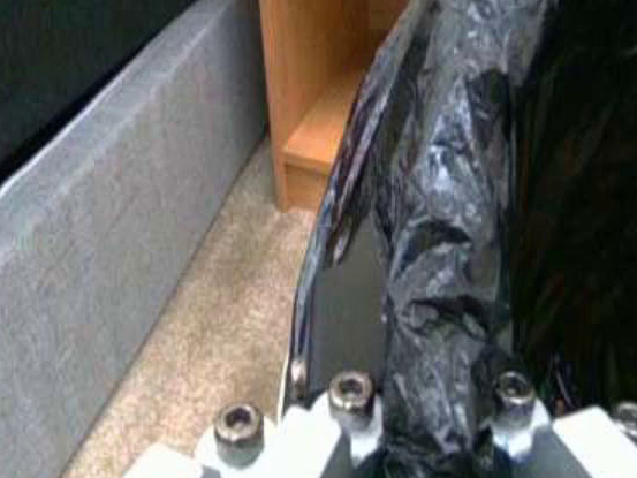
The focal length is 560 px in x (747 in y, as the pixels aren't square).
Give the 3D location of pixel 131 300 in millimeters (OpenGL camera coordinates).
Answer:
(-183, -46, -568)

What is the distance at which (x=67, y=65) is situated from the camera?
0.51 metres

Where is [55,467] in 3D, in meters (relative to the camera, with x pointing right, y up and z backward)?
(-0.226, -0.149, -0.493)

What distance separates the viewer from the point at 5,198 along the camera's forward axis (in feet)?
1.47

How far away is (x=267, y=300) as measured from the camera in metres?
0.64

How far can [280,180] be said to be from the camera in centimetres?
72.0

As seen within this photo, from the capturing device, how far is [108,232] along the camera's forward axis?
525mm

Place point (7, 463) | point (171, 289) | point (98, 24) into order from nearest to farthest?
point (7, 463), point (98, 24), point (171, 289)

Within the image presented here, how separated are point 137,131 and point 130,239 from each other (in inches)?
3.06

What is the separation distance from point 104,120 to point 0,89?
0.09 meters

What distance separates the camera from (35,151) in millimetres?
497

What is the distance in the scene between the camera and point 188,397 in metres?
0.56

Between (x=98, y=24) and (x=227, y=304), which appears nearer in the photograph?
(x=98, y=24)

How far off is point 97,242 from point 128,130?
0.08 m

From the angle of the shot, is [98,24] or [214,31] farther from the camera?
[214,31]

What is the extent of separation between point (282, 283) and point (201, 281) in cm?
9.6

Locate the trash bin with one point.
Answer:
[470,145]

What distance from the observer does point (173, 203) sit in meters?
0.62
